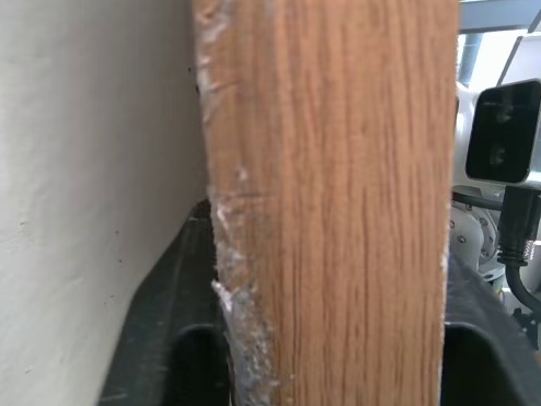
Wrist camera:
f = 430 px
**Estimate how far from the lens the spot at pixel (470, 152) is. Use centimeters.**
Roughly 18.8 cm.

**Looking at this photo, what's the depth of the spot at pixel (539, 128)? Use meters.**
0.153 m.

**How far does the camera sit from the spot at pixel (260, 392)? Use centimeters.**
I'd estimate 6.3 cm.

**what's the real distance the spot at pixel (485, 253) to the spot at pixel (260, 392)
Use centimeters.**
approx 22.5 cm

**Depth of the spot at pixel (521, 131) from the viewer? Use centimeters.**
Approximately 16.0 cm.

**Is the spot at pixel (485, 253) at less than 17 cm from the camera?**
No

